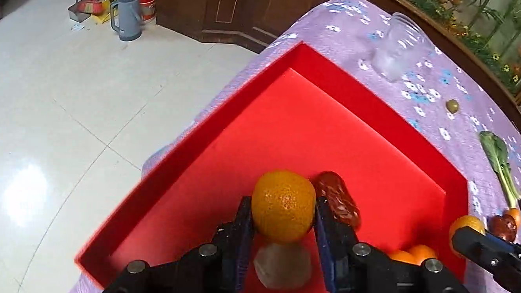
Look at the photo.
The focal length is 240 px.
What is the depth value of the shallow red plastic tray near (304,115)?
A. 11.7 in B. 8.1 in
B. 8.1 in
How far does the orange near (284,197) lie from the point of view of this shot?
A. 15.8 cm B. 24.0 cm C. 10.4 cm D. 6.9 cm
C. 10.4 cm
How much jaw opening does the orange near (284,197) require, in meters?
0.029 m
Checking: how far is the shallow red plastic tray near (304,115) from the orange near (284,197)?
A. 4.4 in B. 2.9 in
A. 4.4 in
